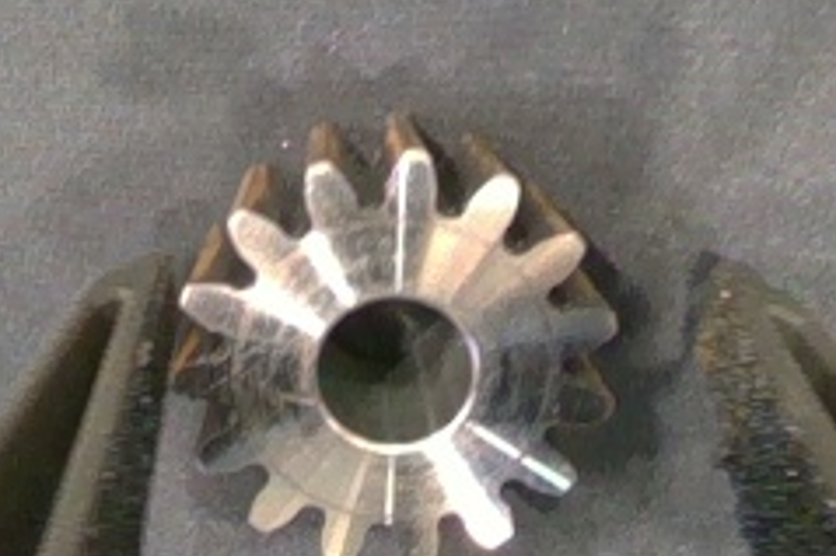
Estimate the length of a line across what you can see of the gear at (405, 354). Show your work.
True size ~ 3.9 cm
Endpoints: (202, 253), (550, 427)
Apparent size = sqrt((550 - 202)**2 + (427 - 253)**2) = 389 px
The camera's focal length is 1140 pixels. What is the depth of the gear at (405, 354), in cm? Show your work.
Depth = focal length * true size / apparent size = 1140 * 3.9 / 389 = 11.4 cm
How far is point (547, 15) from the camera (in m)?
0.119
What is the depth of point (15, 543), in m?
0.087
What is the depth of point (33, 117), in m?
0.122
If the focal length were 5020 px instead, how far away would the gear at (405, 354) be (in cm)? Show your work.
Depth = focal length * true size / apparent size = 5020 * 3.9 / 389 = 50.3 cm
